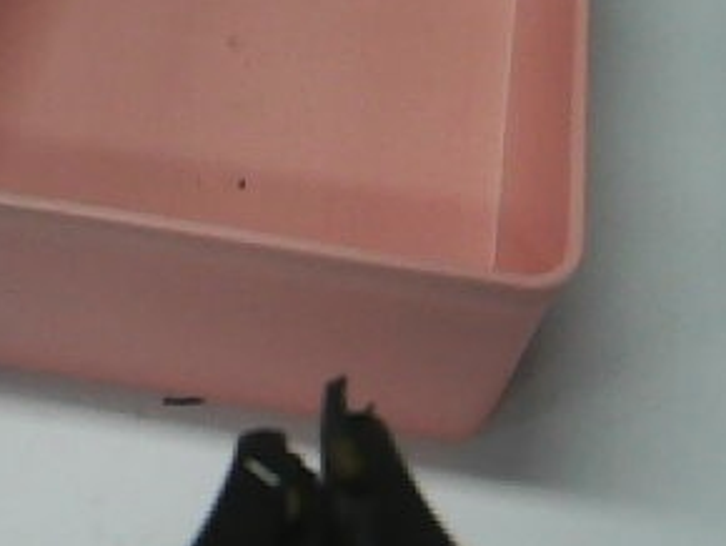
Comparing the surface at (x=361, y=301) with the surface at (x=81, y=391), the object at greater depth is the surface at (x=81, y=391).
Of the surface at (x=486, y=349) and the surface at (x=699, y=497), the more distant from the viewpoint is the surface at (x=699, y=497).
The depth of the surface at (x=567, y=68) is 36.0 centimetres.
